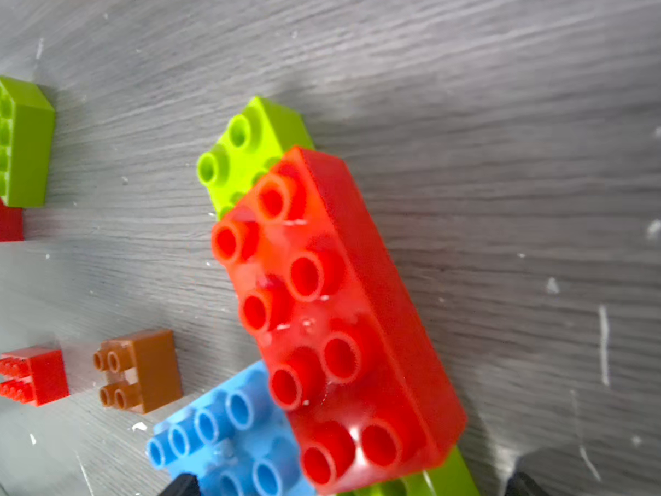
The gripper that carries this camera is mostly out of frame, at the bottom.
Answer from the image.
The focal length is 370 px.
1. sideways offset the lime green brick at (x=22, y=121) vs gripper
left by 19.6 centimetres
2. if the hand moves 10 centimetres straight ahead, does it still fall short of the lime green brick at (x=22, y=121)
yes
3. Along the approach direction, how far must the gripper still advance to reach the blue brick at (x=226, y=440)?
approximately 1.1 centimetres
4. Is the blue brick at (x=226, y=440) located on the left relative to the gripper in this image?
yes
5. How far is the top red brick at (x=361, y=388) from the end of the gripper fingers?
approximately 3.3 centimetres
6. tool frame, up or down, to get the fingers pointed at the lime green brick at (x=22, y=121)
up
